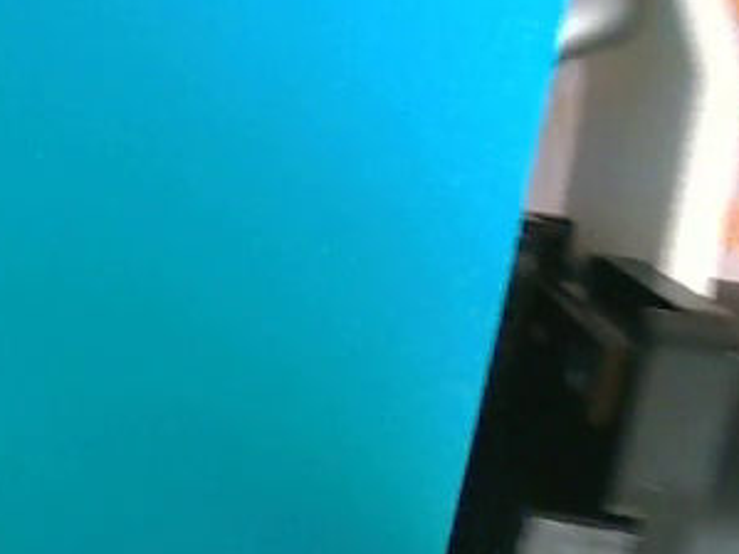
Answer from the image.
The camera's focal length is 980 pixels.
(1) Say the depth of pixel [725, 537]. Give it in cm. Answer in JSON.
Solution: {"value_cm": 12.4}
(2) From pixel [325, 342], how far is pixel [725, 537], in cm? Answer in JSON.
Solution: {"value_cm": 7.0}
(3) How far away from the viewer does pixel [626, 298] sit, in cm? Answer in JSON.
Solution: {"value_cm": 11.7}
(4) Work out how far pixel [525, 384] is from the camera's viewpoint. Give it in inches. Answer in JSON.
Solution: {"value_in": 4.7}
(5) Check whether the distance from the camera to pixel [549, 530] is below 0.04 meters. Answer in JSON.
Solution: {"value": false}
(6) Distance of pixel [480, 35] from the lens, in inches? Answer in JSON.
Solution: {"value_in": 2.8}
